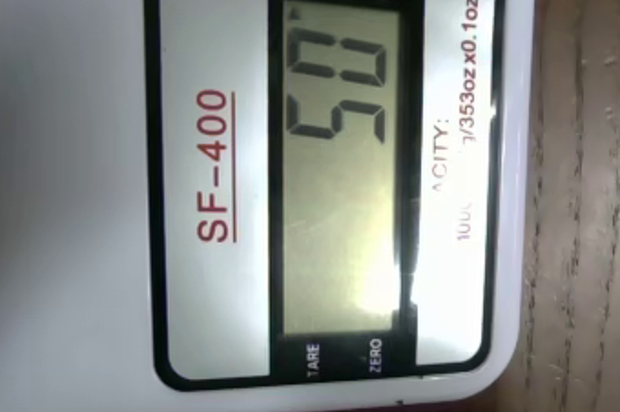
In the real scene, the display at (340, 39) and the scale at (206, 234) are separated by 3.7 cm, point to point.
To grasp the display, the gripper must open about 1.8 cm.
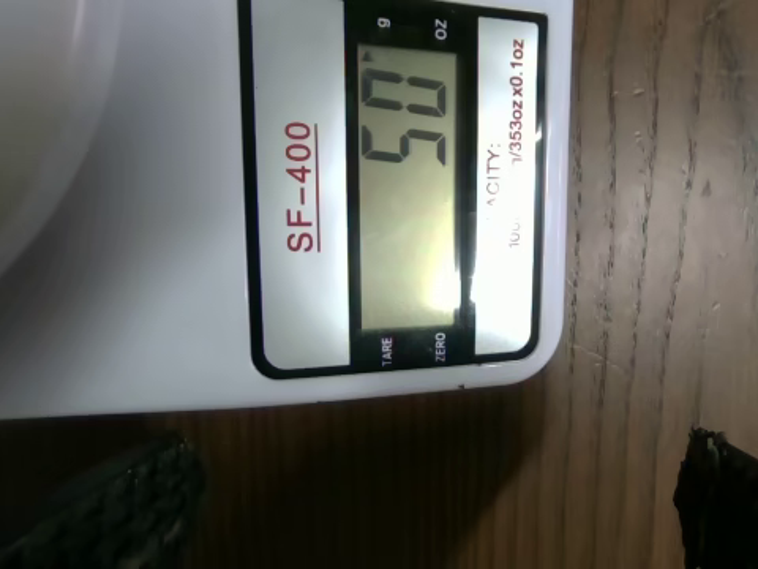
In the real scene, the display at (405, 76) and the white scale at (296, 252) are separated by 3.7 cm, point to point.
